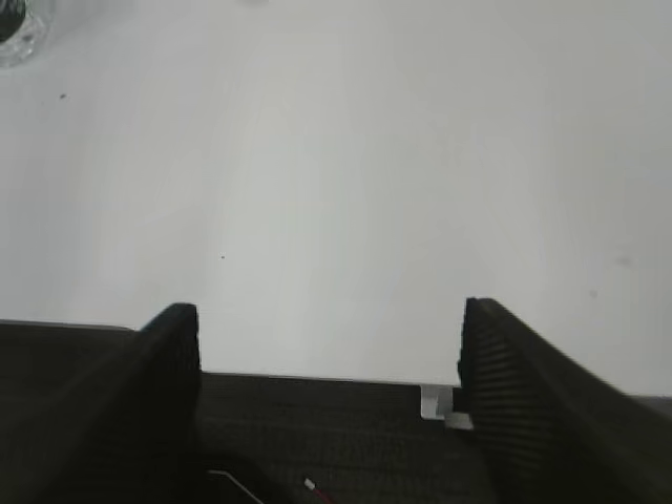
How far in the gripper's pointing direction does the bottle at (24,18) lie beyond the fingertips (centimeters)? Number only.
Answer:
31.6
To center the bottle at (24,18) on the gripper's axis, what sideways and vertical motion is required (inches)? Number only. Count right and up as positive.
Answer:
[-8.6, 2.3]
